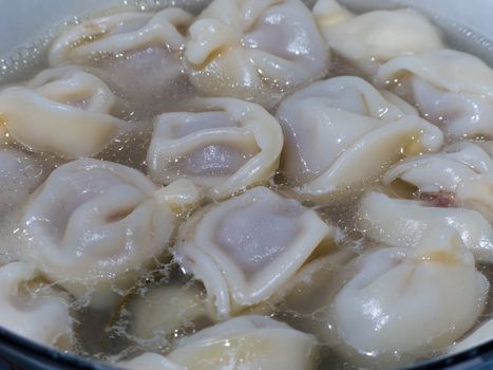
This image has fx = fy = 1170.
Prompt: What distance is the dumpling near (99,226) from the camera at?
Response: Approx. 26.9 centimeters.

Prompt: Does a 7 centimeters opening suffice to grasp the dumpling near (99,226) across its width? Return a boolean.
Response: True

